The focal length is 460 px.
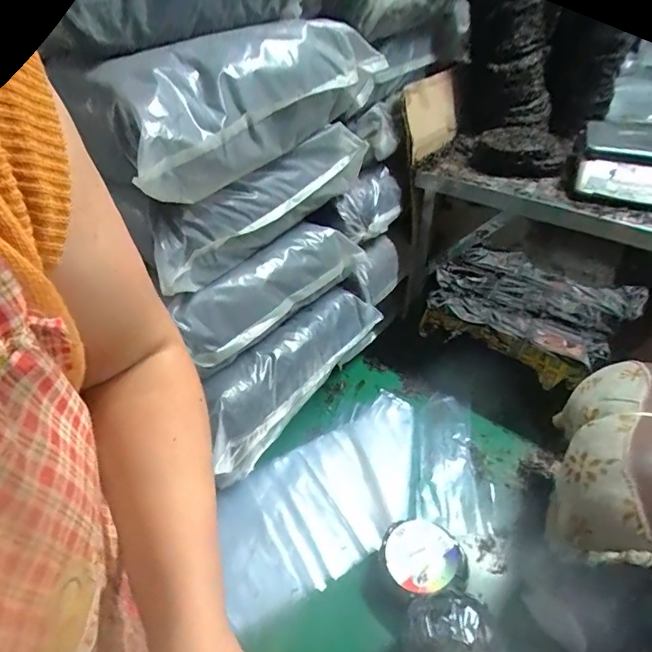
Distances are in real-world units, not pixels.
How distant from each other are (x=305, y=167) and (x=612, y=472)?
2.773 ft

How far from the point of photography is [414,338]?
1.694 meters

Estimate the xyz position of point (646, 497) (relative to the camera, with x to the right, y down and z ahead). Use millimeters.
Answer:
(522, 280, 753)

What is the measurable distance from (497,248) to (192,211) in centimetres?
92.9

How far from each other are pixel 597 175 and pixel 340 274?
2.332 ft

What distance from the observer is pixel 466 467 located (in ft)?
4.020

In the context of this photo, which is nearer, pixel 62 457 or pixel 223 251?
pixel 62 457

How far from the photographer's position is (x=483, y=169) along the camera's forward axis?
1.401 metres

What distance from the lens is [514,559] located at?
40.99 inches

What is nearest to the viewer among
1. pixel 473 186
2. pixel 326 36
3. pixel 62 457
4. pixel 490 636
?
pixel 62 457

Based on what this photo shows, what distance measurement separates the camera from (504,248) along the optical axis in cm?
137.1

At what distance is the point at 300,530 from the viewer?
110.8cm

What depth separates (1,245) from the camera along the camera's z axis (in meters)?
0.167

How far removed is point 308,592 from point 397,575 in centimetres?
20.7

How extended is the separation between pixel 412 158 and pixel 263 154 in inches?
22.88

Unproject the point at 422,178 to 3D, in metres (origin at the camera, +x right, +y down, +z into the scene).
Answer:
(0.278, -0.426, 1.330)

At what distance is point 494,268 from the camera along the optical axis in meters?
1.452

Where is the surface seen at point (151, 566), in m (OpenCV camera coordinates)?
(-0.102, 0.141, 0.268)

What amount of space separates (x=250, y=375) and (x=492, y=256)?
86.2 cm

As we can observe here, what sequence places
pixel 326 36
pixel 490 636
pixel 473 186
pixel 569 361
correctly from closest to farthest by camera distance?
1. pixel 490 636
2. pixel 326 36
3. pixel 473 186
4. pixel 569 361

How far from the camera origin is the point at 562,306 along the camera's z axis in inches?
54.54

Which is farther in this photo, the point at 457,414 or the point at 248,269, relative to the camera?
the point at 457,414

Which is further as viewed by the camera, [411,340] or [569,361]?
[411,340]
